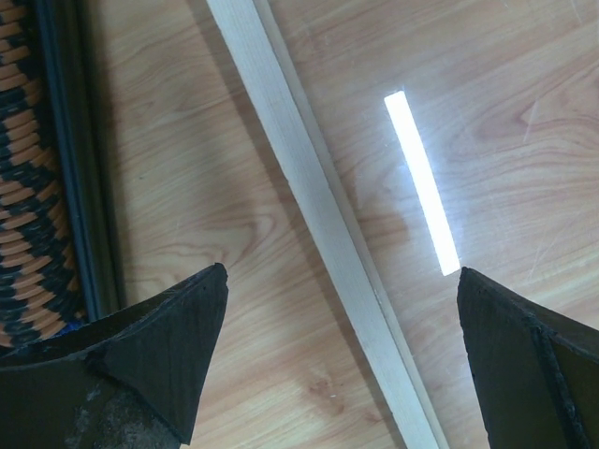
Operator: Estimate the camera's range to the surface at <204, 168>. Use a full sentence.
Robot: The estimated depth of the surface at <204, 168> from the camera is 19.3 centimeters.
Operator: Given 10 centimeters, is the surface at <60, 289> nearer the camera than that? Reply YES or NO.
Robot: NO.
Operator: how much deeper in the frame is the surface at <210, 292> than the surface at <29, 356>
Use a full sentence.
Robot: Along the depth axis, the surface at <210, 292> lies beyond the surface at <29, 356> by 5.9 centimeters.
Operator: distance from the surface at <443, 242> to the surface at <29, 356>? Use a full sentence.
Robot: The real-world distance between the surface at <443, 242> and the surface at <29, 356> is approximately 17.0 centimeters.
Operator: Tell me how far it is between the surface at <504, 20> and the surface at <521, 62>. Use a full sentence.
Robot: Measured in 3D, the distance from the surface at <504, 20> to the surface at <521, 62> is 2.0 centimeters.
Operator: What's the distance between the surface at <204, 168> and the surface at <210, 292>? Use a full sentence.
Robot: Measured in 3D, the distance from the surface at <204, 168> to the surface at <210, 292> is 7.7 centimeters.
